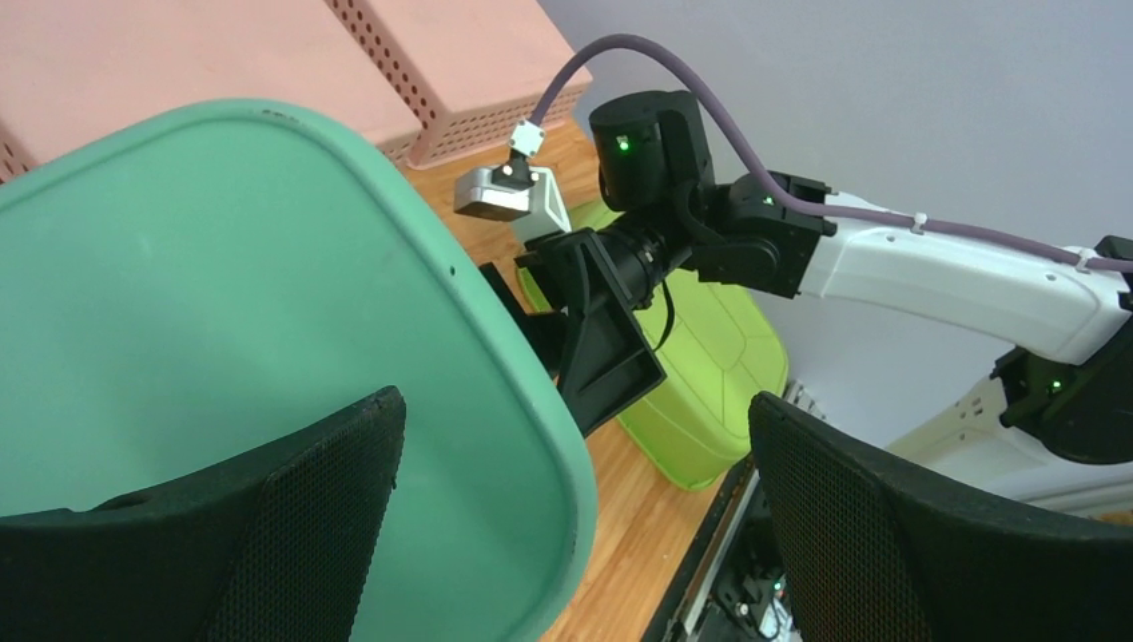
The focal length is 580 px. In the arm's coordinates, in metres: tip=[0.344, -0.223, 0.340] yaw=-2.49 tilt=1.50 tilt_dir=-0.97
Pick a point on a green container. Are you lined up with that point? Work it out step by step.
Green container: at (242, 281)
Going straight down, the gripper lands at: (519, 434)
Gap right in the image ≈ -0.081 m
Gap up in the image ≈ 0.023 m
Image right, in the arm's axes = (cos(yaw), sin(yaw)) = (cos(-2.49), sin(-2.49)) = (-0.795, -0.606)
Image up, in the arm's axes = (-sin(yaw), cos(yaw)) = (0.606, -0.795)
Move = gap right × image right + gap up × image up = -0.081 × (-0.795, -0.606) + 0.023 × (0.606, -0.795) = (0.078, 0.031) m
Target = tip + move = (0.344, -0.223) + (0.078, 0.031) = (0.422, -0.192) m
Distance to move = √(0.078² + 0.031²) = 0.084 m
Lined up (within 0.02 m)? 0.084 ≥ 0.02, so no
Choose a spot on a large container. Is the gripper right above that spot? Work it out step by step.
Large container: at (115, 60)
Going straight down, the gripper lands at: (519, 434)
Gap right in the image ≈ -0.206 m
Gap up in the image ≈ 0.273 m
Image right, in the arm's axes = (cos(yaw), sin(yaw)) = (cos(-2.49), sin(-2.49)) = (-0.795, -0.606)
Image up, in the arm's axes = (-sin(yaw), cos(yaw)) = (0.606, -0.795)
Move = gap right × image right + gap up × image up = -0.206 × (-0.795, -0.606) + 0.273 × (0.606, -0.795) = (0.329, -0.092) m
Target = tip + move = (0.344, -0.223) + (0.329, -0.092) = (0.673, -0.315) m
Distance to move = √(0.329² + (-0.092)²) = 0.342 m
Lined up (within 0.02 m)? 0.342 ≥ 0.02, so no
